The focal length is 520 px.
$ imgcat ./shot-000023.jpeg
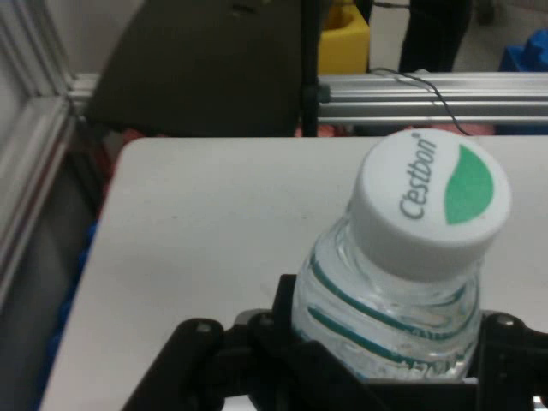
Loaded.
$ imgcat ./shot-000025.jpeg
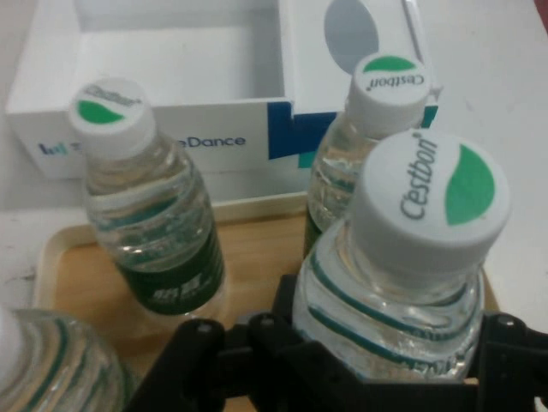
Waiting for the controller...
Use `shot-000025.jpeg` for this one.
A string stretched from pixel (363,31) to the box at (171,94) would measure 176 mm.
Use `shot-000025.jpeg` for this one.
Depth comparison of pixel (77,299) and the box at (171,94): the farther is the box at (171,94).
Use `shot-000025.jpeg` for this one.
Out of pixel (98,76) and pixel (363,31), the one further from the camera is pixel (98,76).
